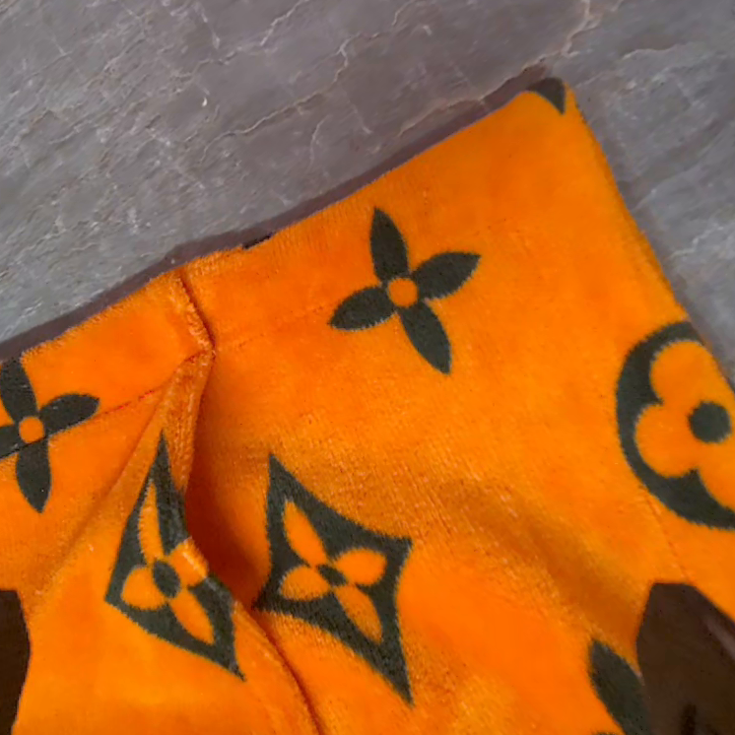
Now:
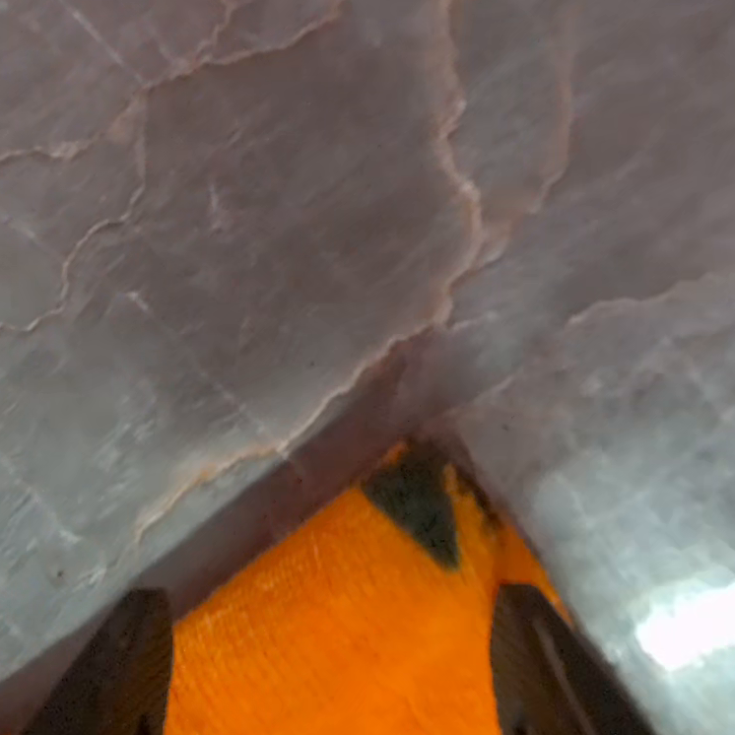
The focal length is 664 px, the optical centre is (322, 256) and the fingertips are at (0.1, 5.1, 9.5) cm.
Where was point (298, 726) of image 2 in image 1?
[471, 210]
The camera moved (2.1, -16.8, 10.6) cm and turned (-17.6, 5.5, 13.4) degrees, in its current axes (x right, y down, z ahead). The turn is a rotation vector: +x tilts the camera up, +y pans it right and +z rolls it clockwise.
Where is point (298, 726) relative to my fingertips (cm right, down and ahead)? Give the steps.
Match in image 1: (471, 210)
Lens distortion: small
Corrected for the turn = (471, 210) rotated by (17.6, -5.5, -13.4) degrees = (374, -31)
Parallax in y = -31 - 726 = -757 px
Pixels from centre = -31 - 256 = -287 px
Depth = (focal length * move down - pixels from centre * move ahead) / parallax = (664 * (-16.8) - (-287) * 10.6) / (-757) = (-11155.2 - (-3042.2)) / (-757) = -8113 / (-757) = 10.7 cm
Right of the camera ≈ -0.4 cm
Down from the camera ≈ 7.1 cm
Offset = (right, down, depth) - fingertips = (-0.4, 7.1, 10.7) - (0.1, 5.1, 9.5) = (-0.5, 2.0, 1.2) cm
Between the fingers? no
